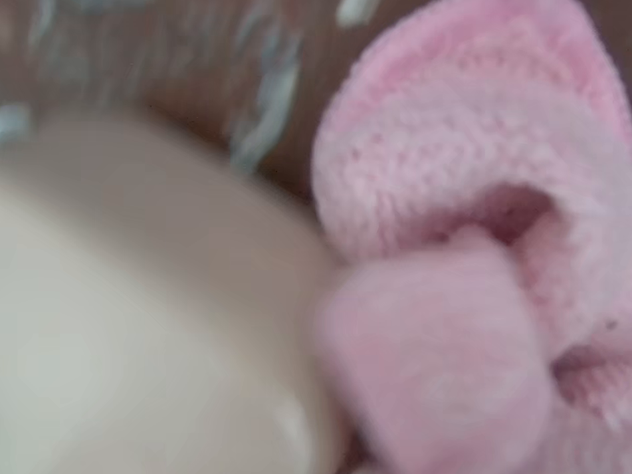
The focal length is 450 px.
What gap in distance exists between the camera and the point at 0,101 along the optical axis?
102mm

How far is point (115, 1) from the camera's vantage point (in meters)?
0.083

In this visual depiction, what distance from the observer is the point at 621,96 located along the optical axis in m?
0.057

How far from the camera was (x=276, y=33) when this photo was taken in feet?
0.244

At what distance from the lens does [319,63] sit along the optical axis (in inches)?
2.91

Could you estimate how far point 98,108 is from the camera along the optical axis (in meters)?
0.095

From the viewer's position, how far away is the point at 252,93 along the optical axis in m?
0.081

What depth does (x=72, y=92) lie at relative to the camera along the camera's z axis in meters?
0.095

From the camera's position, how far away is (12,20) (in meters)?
0.092
